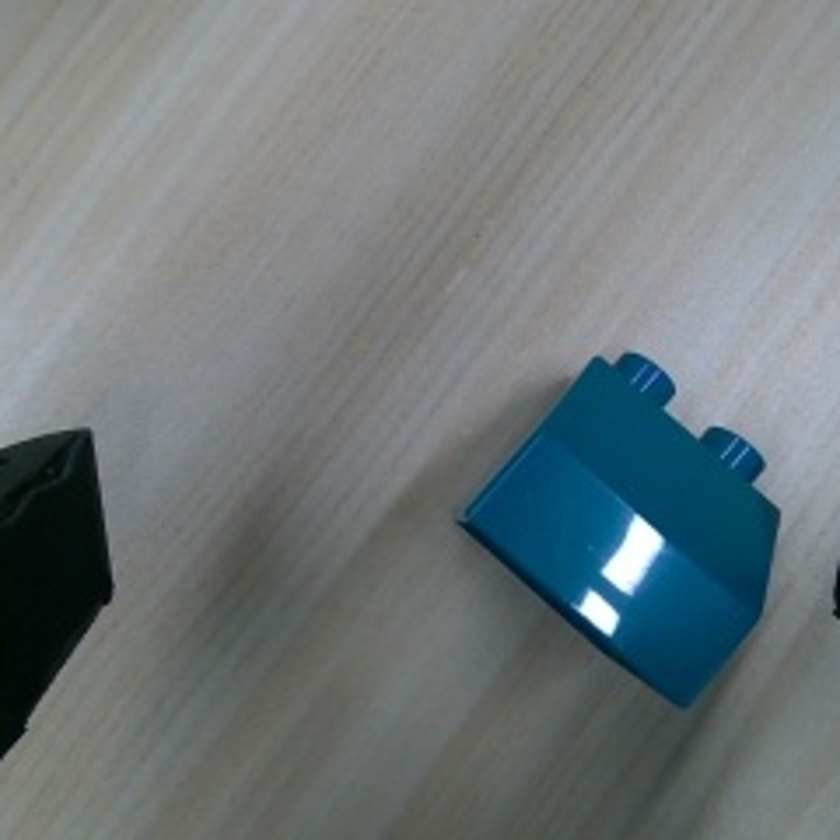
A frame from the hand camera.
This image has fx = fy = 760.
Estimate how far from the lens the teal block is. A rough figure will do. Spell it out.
eight centimetres
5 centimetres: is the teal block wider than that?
no
